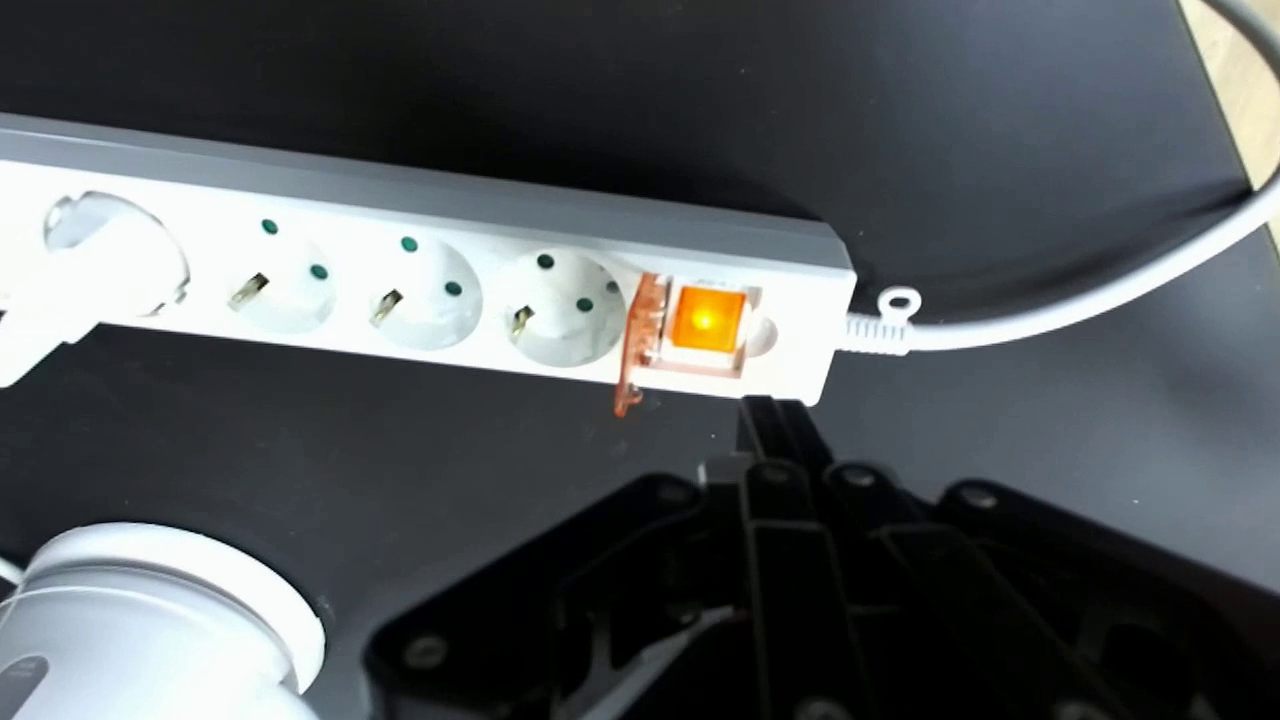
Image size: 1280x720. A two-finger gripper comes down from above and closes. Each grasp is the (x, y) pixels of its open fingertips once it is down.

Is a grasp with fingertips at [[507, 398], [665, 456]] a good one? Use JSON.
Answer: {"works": false, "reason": "misses"}

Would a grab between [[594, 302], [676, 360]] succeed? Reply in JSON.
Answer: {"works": true}

